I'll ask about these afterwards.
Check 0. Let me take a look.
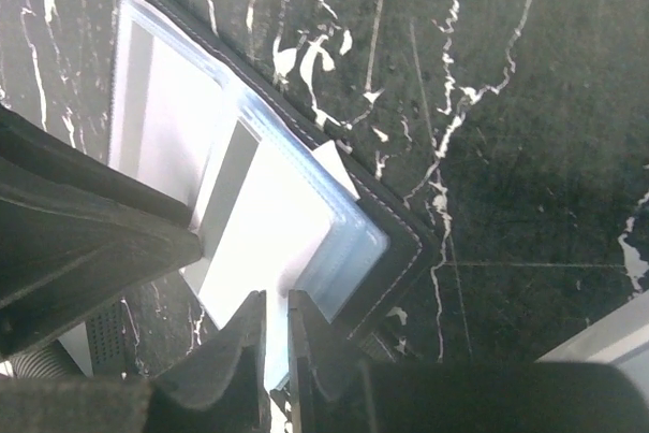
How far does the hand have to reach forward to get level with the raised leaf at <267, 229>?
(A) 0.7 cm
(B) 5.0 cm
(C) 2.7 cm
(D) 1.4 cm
(C) 2.7 cm

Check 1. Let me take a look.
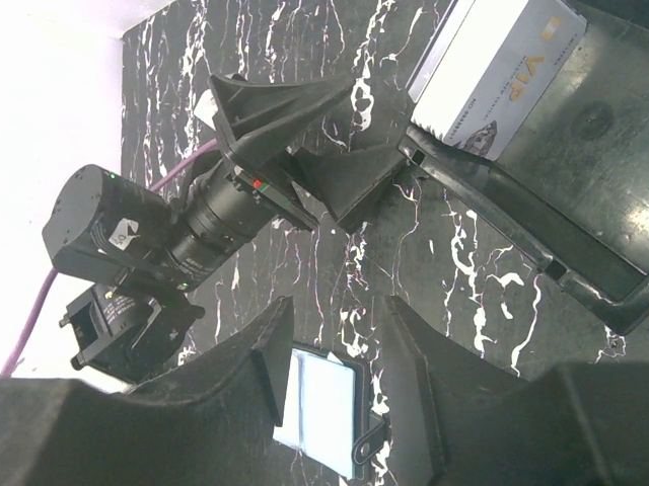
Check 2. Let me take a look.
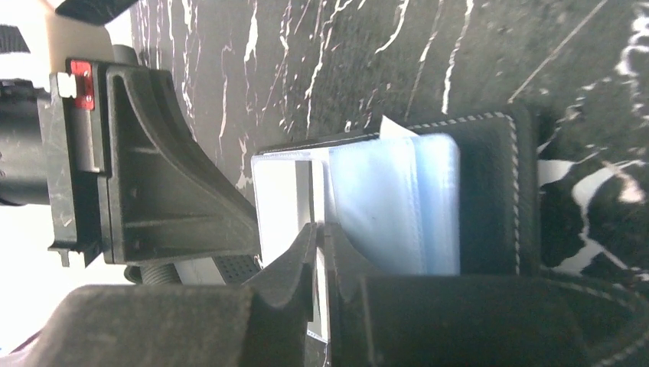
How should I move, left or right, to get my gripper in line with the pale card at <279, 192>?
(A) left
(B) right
(A) left

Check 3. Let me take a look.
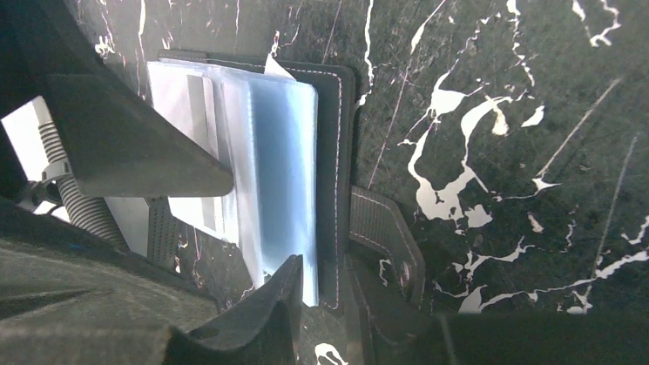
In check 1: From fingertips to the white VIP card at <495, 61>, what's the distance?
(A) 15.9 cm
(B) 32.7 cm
(A) 15.9 cm

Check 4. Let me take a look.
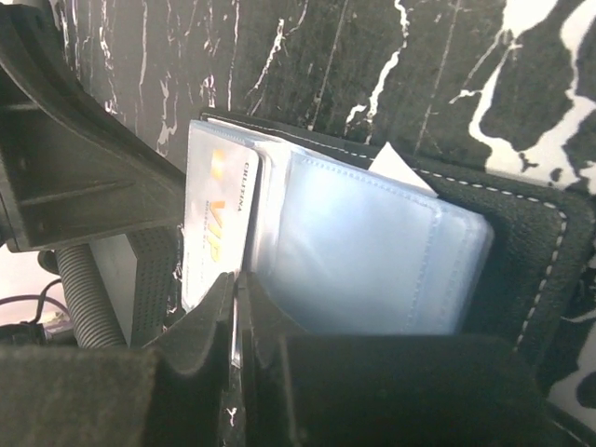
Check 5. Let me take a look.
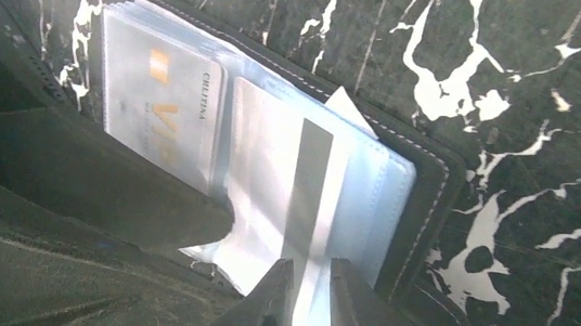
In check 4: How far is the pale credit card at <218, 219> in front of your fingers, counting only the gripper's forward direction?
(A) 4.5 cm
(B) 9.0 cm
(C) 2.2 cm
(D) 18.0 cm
(C) 2.2 cm

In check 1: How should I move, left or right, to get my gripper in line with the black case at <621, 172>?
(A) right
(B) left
(A) right

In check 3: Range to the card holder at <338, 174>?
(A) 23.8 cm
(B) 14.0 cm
(B) 14.0 cm

